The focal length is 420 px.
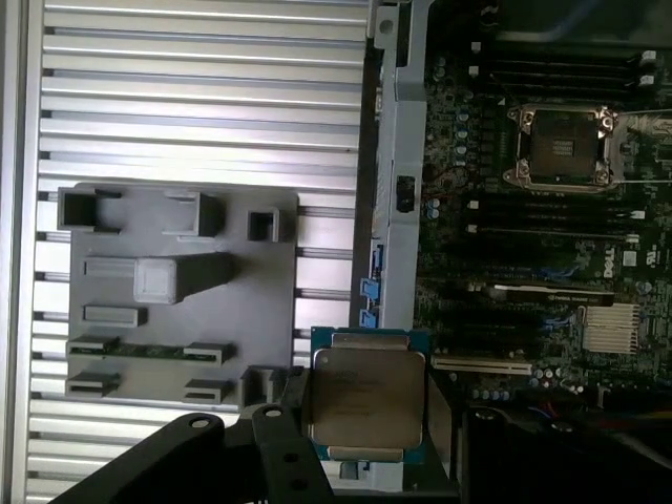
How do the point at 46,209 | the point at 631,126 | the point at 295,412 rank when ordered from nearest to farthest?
the point at 295,412 < the point at 631,126 < the point at 46,209

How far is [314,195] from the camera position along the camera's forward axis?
396 mm

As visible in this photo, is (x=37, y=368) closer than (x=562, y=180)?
No

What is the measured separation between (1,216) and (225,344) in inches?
10.06

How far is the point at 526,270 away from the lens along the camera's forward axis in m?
0.37

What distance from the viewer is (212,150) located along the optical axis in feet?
1.30

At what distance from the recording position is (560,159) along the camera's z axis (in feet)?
1.20

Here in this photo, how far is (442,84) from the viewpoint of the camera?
1.208 feet

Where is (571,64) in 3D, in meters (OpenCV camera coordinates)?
(0.208, -0.170, 0.364)

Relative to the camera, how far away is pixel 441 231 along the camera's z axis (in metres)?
0.37

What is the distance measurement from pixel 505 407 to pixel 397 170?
26.4cm

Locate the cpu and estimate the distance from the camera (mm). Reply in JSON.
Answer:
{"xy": [369, 397], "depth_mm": 158}

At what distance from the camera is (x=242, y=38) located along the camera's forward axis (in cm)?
39.2

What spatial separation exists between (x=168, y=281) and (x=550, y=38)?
372 millimetres

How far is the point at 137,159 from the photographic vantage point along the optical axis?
1.312 feet

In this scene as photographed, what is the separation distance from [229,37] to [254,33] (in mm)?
25

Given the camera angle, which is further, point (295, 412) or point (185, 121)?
point (185, 121)

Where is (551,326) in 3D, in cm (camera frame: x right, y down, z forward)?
(19.4, 6.3, 37.3)
